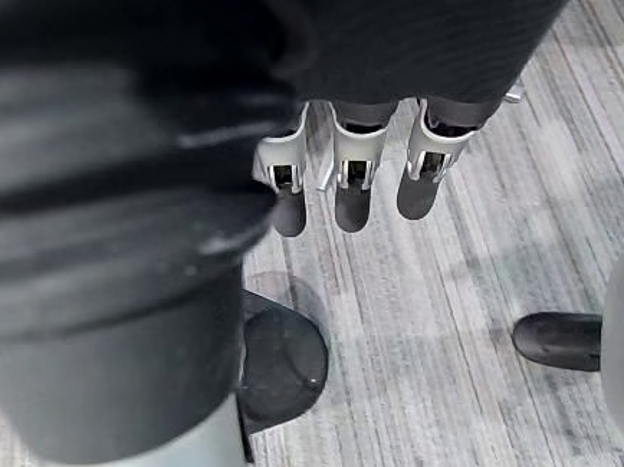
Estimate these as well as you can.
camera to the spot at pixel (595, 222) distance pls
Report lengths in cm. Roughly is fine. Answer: 54 centimeters
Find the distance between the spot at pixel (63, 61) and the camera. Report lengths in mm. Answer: 40 millimeters
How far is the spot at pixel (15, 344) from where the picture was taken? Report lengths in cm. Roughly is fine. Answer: 5 centimeters
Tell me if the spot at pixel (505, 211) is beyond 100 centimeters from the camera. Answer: No
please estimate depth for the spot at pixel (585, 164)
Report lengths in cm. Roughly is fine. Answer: 57 centimeters
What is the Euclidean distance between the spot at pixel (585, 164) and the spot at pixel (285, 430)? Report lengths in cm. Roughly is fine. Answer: 56 centimeters
